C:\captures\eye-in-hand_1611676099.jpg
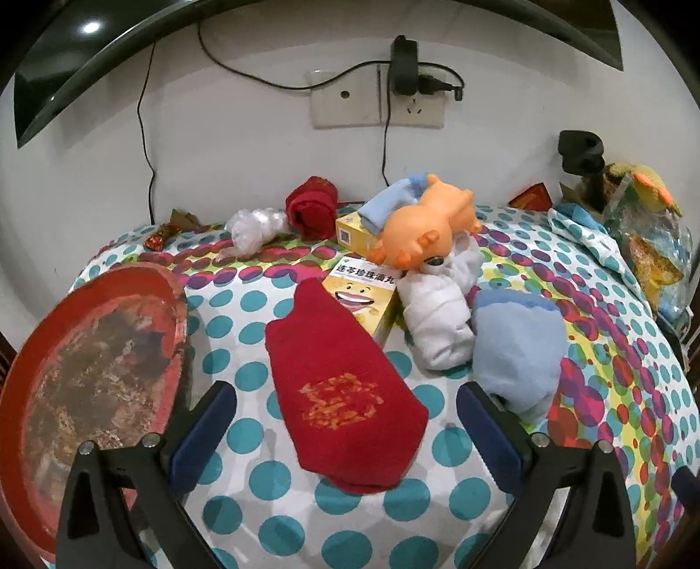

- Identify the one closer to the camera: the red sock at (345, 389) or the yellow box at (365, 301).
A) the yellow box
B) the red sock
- B) the red sock
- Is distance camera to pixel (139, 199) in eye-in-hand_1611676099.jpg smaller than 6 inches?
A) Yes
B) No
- B) No
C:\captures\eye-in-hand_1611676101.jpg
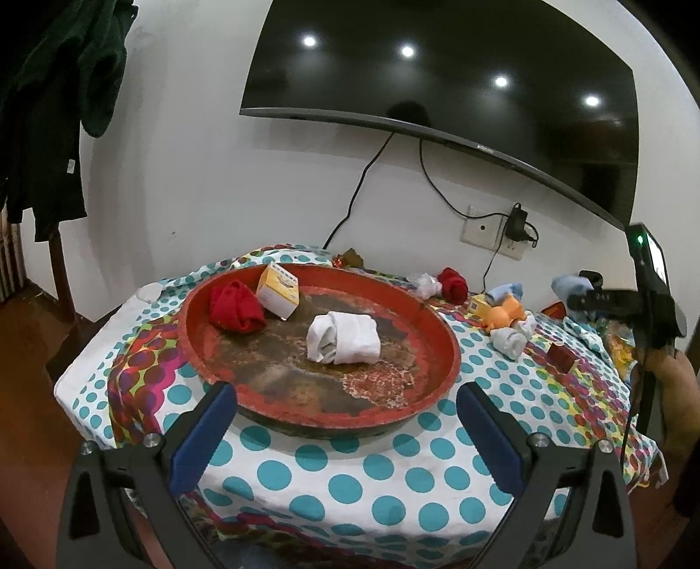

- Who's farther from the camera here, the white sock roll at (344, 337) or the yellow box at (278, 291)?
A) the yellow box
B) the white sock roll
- A) the yellow box
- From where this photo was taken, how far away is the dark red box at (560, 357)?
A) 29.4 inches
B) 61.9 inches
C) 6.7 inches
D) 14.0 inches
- D) 14.0 inches
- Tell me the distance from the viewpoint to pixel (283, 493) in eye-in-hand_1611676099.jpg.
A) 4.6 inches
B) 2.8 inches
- A) 4.6 inches
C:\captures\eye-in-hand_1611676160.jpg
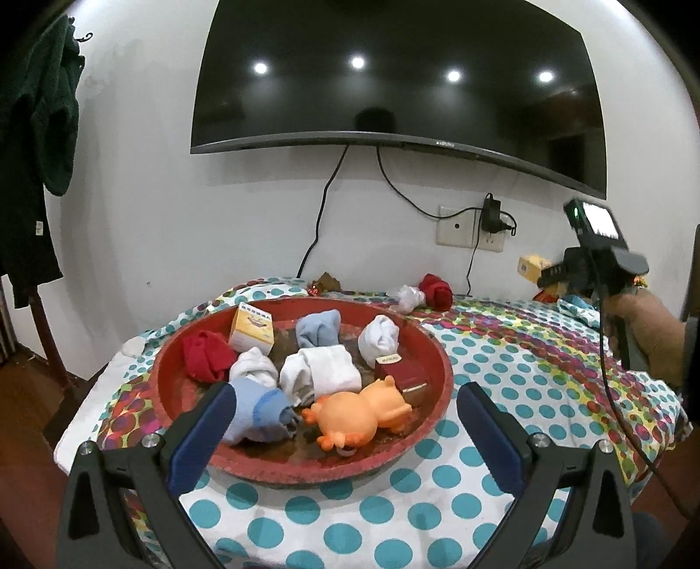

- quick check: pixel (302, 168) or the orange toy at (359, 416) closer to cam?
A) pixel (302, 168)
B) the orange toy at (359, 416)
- B) the orange toy at (359, 416)
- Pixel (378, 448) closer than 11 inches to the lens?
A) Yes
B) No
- A) Yes
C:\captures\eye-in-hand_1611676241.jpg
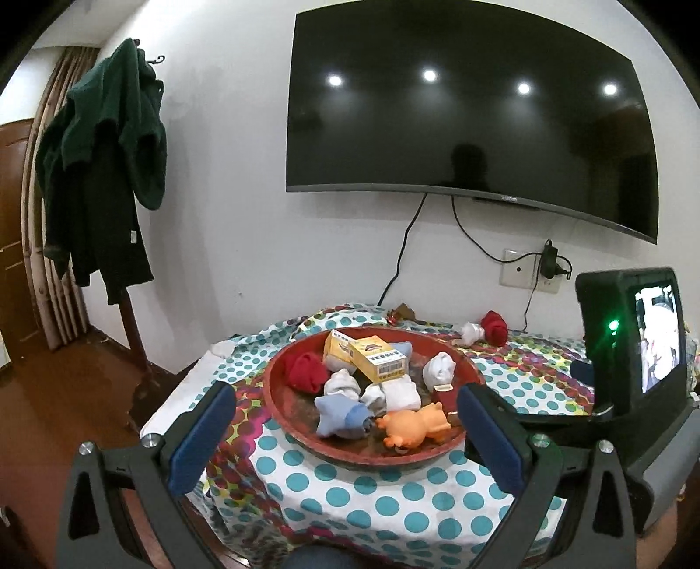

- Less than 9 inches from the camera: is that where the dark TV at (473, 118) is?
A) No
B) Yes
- A) No
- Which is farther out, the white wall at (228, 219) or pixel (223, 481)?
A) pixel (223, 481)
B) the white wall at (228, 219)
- B) the white wall at (228, 219)
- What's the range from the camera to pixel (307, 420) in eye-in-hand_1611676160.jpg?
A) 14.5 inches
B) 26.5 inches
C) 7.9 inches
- C) 7.9 inches
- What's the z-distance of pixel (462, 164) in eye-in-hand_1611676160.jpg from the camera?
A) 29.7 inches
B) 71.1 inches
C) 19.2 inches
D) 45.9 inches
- C) 19.2 inches
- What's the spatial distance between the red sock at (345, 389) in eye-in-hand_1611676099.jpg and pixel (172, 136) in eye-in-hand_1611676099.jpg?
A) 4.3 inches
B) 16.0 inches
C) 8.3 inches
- B) 16.0 inches
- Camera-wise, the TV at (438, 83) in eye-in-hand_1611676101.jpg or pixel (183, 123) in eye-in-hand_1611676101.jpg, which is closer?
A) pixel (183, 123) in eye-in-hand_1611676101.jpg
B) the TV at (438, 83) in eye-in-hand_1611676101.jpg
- B) the TV at (438, 83) in eye-in-hand_1611676101.jpg
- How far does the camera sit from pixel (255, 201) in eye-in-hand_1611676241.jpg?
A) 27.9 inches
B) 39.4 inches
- A) 27.9 inches
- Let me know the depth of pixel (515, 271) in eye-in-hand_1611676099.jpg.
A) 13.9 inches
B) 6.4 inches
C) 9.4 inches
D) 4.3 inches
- C) 9.4 inches
